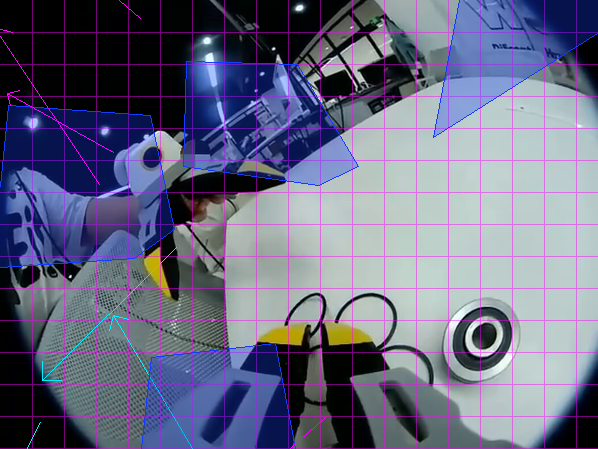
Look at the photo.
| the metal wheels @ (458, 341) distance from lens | 5.5 cm. |
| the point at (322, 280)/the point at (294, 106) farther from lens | The point at (294, 106). |
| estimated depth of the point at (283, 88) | 63.6 cm. |
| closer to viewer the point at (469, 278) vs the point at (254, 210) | The point at (469, 278). |
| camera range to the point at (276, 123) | 383.4 cm. |
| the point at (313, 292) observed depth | 15.8 cm. |
